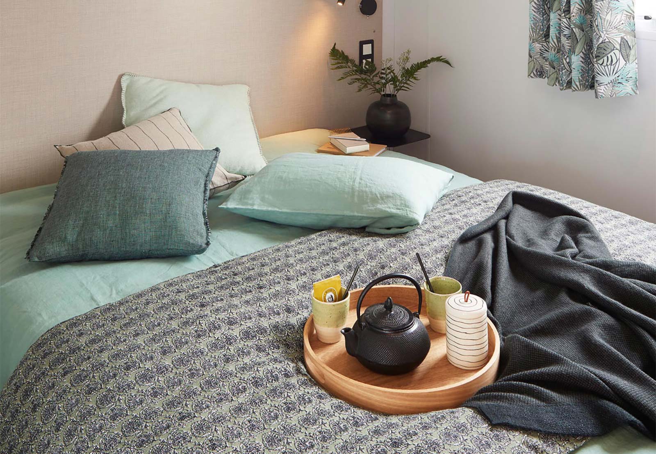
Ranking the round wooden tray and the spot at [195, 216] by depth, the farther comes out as the spot at [195, 216].
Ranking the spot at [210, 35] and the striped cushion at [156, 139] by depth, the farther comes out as the spot at [210, 35].
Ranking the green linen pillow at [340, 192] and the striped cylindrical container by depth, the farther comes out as the green linen pillow.
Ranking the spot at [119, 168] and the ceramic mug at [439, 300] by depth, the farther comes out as the spot at [119, 168].
